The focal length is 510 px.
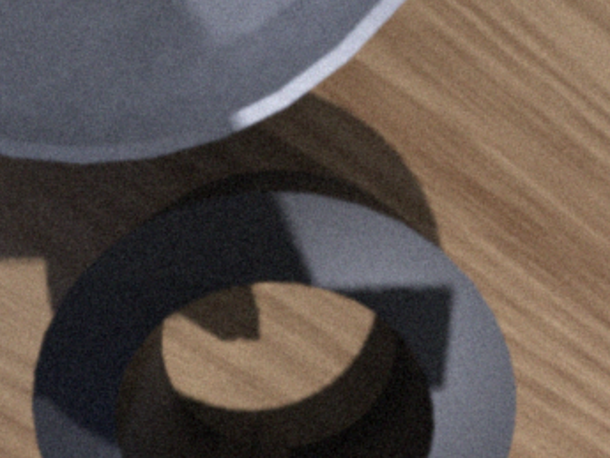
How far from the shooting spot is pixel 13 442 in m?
0.167

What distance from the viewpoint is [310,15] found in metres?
0.121

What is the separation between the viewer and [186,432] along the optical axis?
0.155 meters

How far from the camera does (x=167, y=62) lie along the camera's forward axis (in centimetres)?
13.0

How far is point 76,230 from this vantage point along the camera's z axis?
6.05 inches

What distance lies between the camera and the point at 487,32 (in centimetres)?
14.7

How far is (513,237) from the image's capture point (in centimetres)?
15.9

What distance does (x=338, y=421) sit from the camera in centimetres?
17.0

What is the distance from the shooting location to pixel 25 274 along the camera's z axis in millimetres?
156
